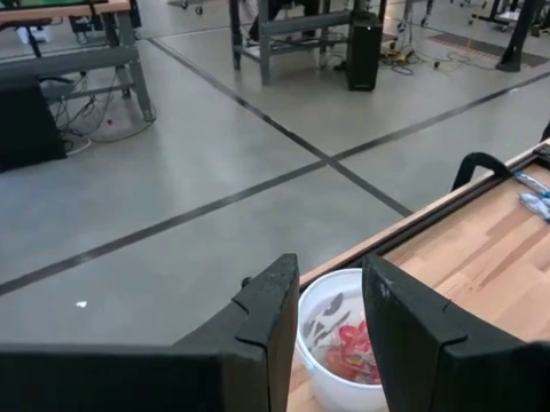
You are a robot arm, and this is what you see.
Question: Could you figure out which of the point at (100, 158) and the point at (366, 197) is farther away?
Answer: the point at (100, 158)

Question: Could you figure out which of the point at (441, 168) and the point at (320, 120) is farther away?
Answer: the point at (320, 120)

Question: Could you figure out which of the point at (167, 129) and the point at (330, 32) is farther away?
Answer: the point at (330, 32)

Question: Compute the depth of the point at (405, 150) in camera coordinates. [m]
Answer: 2.63 m

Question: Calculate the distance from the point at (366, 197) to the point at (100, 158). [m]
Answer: 1.81 m

